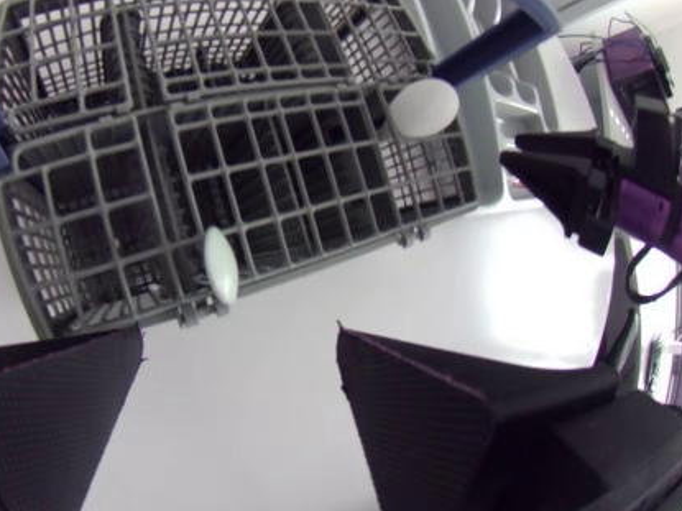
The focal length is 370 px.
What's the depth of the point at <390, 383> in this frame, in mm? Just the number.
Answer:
77
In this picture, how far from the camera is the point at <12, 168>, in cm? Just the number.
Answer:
8.2
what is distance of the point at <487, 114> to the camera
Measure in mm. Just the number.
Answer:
355
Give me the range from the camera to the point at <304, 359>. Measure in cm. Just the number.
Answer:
27.0
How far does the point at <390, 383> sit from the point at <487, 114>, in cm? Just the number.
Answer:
35.9
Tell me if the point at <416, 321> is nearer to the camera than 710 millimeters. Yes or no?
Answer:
Yes.
